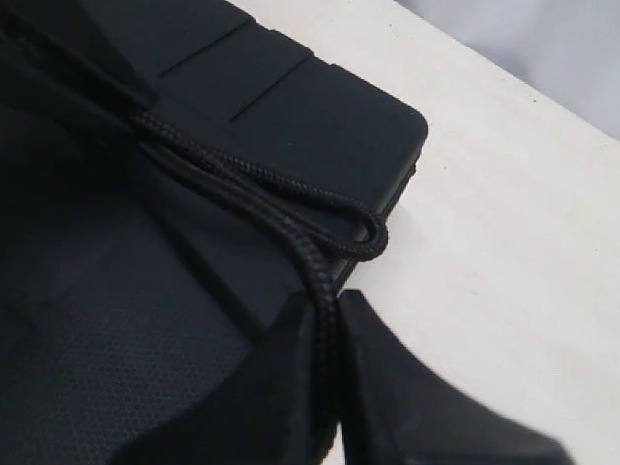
Need depth of the point at (592, 417) from the camera. A rough figure will do.
Approx. 0.24 meters.
So how far away from us is the point at (609, 128) in this picture? A rough figure will do.
Approx. 0.41 meters.
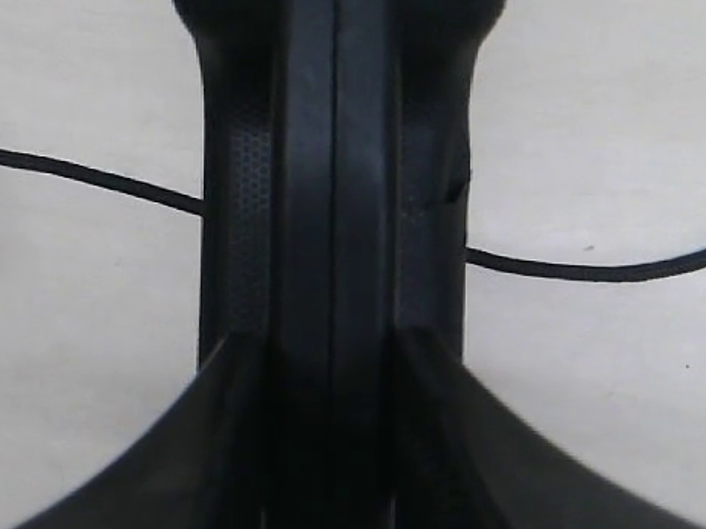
Need depth of the point at (696, 141) from the camera. A rough figure will do.
Approx. 0.33 meters.
So how far away from us is the point at (353, 293) in this picture? A rough figure will do.
Approx. 0.12 meters.
